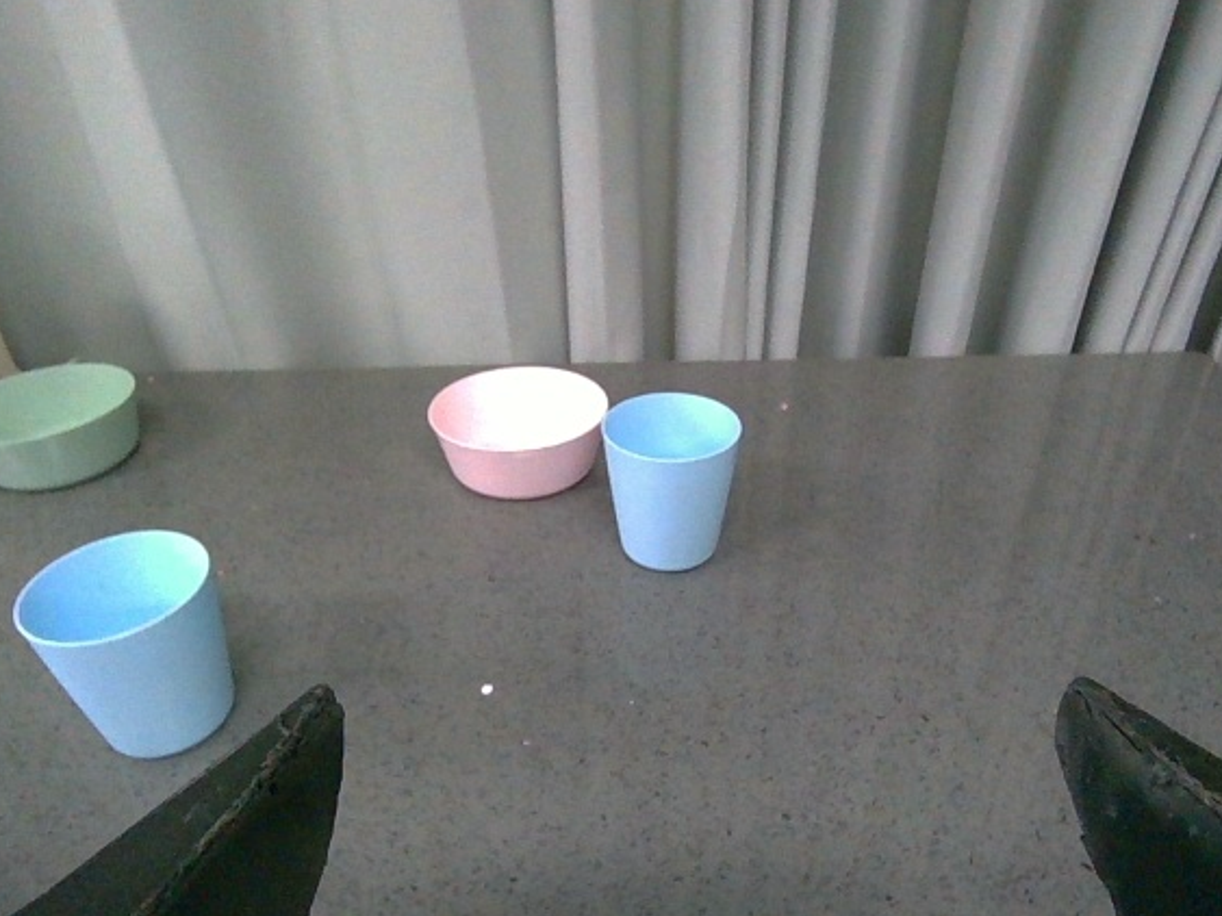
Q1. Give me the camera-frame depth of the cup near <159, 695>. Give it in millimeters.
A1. 367

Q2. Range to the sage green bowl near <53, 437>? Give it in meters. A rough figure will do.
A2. 0.57

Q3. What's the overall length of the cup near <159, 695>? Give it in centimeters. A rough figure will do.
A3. 10

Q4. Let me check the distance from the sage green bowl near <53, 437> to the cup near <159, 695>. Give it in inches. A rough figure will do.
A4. 12

